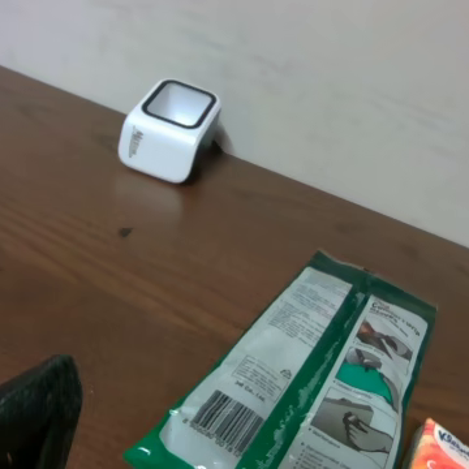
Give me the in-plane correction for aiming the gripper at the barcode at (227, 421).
36 mm to the left, 137 mm down.
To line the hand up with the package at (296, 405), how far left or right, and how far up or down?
6 mm to the right, 147 mm down.
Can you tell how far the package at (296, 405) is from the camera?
Around 277 mm.
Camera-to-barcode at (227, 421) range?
Around 253 mm.
